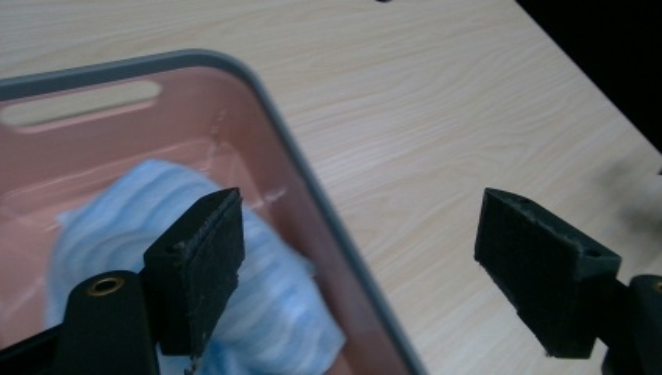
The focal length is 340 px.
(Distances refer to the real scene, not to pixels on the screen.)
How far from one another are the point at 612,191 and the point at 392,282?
1.083ft

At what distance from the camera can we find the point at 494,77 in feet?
1.462

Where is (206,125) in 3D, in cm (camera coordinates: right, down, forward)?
(-9.7, -4.9, 26.8)

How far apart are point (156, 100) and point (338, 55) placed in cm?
21.8

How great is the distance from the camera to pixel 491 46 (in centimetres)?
47.8

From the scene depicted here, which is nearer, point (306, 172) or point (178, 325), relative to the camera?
point (178, 325)

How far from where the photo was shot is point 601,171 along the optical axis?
41.9 centimetres

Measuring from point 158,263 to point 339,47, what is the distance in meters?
0.368

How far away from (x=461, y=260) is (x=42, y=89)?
32.1 cm

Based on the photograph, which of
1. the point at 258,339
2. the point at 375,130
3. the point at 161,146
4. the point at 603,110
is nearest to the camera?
the point at 258,339

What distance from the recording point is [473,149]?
373 mm

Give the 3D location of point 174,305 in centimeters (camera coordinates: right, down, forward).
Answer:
(-3.0, 2.3, 6.6)

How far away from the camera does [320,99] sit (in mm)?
345

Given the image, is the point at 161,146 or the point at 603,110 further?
the point at 603,110

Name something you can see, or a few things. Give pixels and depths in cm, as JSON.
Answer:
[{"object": "blue striped cloth", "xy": [274, 311], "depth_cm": 18.5}, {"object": "pink bin", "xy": [258, 124], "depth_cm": 23.1}]

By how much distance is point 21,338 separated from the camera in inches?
7.74

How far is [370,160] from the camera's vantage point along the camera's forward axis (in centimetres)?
32.7

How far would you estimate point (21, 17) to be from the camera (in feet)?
0.959
